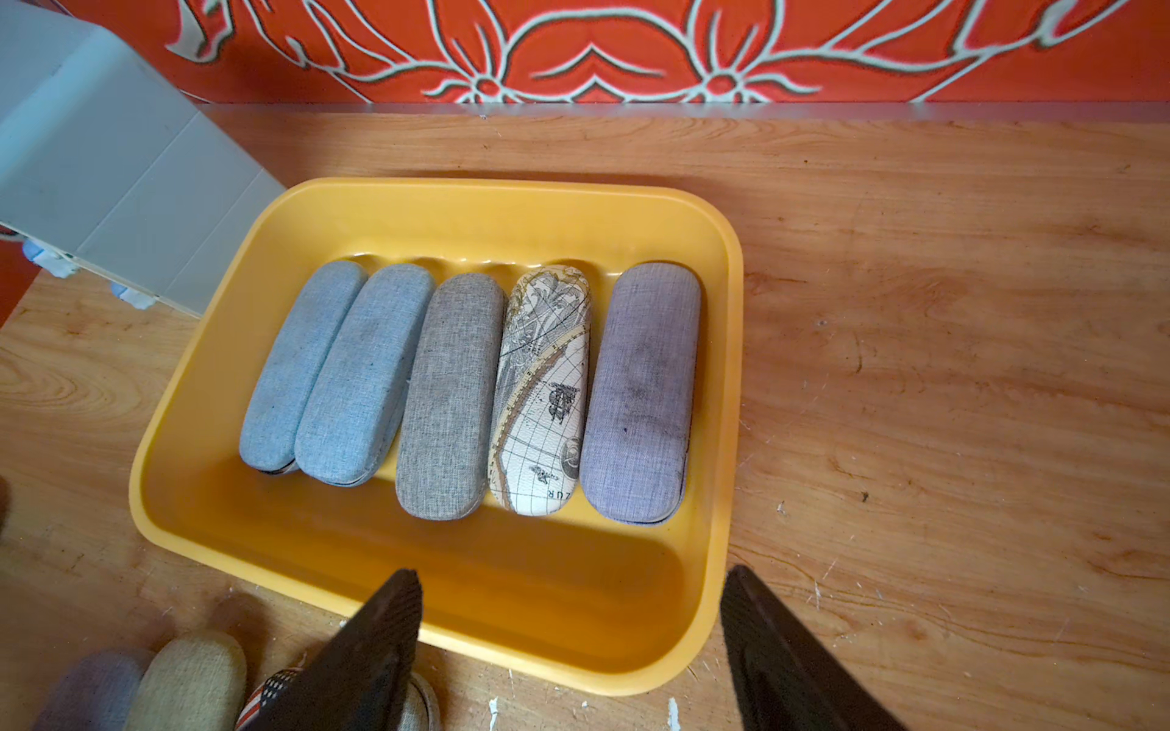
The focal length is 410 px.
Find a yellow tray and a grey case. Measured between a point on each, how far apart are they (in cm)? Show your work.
Yellow tray: pixel (574, 597), depth ≈ 24.6 cm
Grey case: pixel (643, 382), depth ≈ 24.8 cm
Offset in the image plane ≈ 12.8 cm
Depth offset = 24.8 - 24.6 = 0.2 cm
Distance = √(offset in the image plane² + depth offset²) = √(12.8² + 0.2²) = 12.8 cm
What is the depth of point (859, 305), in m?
0.28
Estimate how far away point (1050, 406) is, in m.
0.24
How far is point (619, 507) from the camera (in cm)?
23.2
